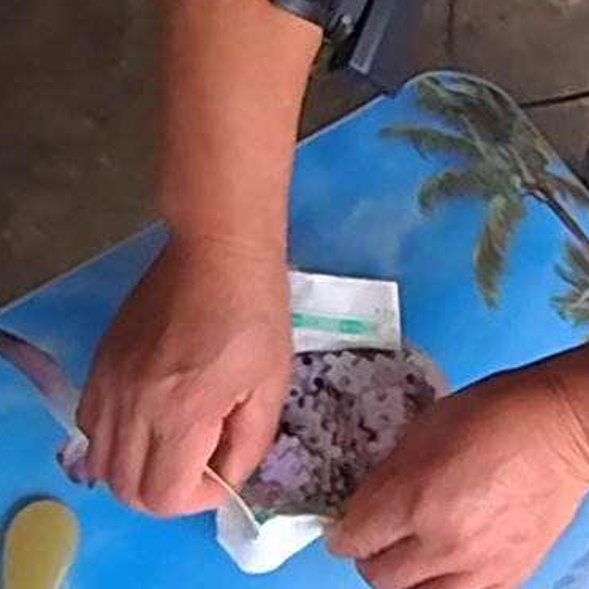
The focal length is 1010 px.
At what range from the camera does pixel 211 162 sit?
406 millimetres

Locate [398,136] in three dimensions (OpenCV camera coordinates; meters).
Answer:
(0.061, -0.092, 0.592)

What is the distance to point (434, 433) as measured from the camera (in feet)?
1.38

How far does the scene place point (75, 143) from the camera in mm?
1156

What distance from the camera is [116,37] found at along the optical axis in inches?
46.91

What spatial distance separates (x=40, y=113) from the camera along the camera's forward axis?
46.19 inches

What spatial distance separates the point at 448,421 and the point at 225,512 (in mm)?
111

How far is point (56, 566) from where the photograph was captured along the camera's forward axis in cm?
49.6

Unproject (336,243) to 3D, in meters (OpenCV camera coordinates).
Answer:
(0.024, -0.028, 0.564)

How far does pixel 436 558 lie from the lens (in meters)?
0.40

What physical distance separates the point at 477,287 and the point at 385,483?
0.546 feet

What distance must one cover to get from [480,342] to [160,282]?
0.615ft

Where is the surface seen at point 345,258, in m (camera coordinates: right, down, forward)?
(0.029, -0.019, 0.559)

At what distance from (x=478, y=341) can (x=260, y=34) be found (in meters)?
0.22

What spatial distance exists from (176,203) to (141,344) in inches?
2.38

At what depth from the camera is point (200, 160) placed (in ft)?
1.34

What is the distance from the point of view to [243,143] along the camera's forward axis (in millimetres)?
404

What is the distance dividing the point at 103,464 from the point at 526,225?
26.7cm
